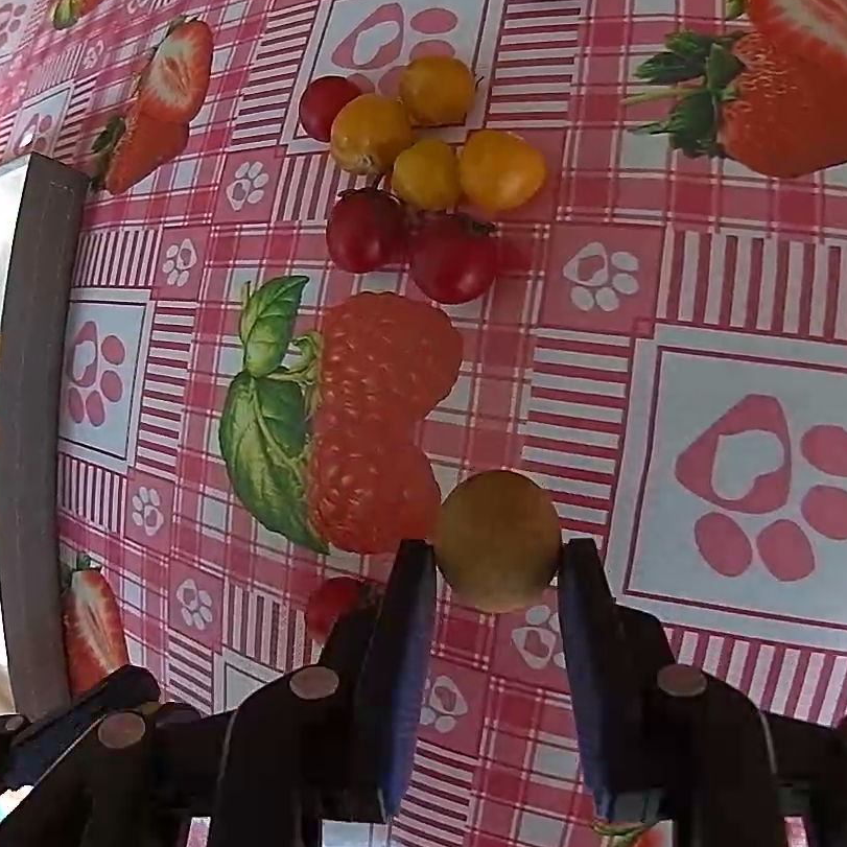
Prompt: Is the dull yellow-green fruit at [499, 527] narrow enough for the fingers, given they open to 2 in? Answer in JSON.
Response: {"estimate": true}

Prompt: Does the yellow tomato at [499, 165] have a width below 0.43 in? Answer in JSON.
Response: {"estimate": false}

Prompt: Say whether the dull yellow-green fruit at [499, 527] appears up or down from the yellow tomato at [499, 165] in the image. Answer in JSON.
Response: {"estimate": "down"}

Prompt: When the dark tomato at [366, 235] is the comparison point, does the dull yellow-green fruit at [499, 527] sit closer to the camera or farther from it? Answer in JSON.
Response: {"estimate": "closer"}

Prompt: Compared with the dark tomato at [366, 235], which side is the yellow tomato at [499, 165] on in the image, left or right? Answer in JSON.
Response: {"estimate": "right"}

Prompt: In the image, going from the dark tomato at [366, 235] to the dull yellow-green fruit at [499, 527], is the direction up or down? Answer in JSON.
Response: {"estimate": "down"}

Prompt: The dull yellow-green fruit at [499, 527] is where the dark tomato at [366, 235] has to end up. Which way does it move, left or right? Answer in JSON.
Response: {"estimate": "right"}

